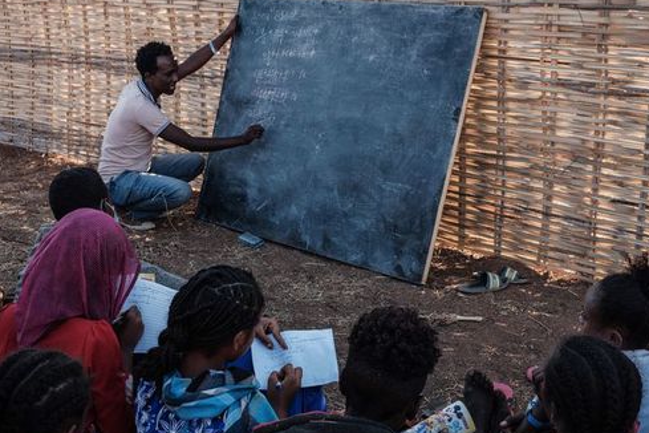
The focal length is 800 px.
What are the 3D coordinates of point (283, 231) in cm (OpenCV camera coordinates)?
(-31, 11, 598)

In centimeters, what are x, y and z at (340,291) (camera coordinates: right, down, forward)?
(10, 49, 524)

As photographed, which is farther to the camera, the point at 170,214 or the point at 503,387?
the point at 170,214

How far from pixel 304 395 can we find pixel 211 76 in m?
4.61

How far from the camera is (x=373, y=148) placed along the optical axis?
216 inches

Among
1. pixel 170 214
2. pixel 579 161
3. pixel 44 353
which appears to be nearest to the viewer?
pixel 44 353

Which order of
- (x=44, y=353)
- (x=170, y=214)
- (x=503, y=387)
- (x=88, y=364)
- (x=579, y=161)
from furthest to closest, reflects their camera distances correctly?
(x=170, y=214) > (x=579, y=161) > (x=503, y=387) > (x=88, y=364) > (x=44, y=353)

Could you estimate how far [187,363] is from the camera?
242cm

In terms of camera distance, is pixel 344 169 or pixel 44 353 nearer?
pixel 44 353

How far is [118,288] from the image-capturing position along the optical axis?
2.88 m

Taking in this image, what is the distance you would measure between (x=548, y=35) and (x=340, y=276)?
80.2 inches

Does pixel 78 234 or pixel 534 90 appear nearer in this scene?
pixel 78 234

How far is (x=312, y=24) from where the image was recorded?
598cm

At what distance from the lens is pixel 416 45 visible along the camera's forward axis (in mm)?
5380

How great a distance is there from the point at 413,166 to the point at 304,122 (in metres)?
1.00

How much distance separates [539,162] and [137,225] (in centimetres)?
322

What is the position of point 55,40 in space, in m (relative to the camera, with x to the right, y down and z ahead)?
(-2.81, -1.84, 8.37)

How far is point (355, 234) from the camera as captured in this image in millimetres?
5574

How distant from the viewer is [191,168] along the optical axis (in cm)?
676

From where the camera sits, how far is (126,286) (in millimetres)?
2916

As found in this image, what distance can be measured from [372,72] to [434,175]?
904mm

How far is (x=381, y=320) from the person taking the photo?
2.41 metres

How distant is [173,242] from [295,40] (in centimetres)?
180
